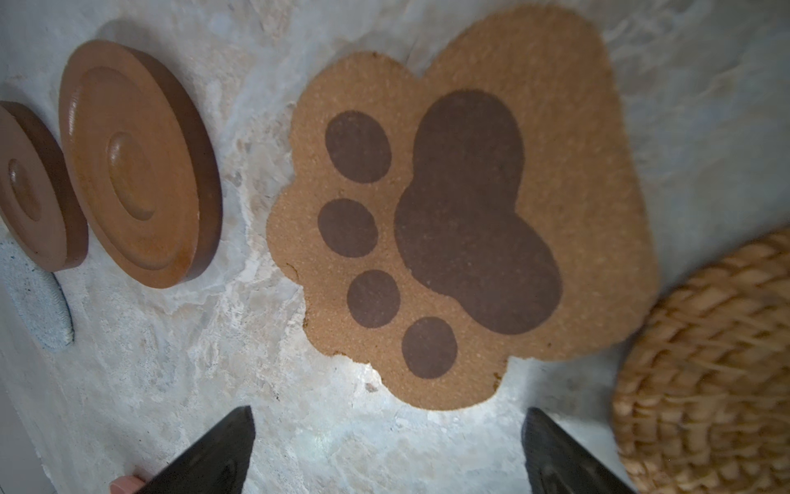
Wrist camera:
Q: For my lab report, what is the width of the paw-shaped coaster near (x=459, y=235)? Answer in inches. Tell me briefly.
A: About 4.6 in.
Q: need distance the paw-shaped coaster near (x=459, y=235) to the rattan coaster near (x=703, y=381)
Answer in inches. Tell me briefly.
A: Estimated: 2.8 in.
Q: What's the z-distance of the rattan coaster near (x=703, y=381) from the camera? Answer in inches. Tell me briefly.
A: Roughly 2.9 in from the viewpoint.
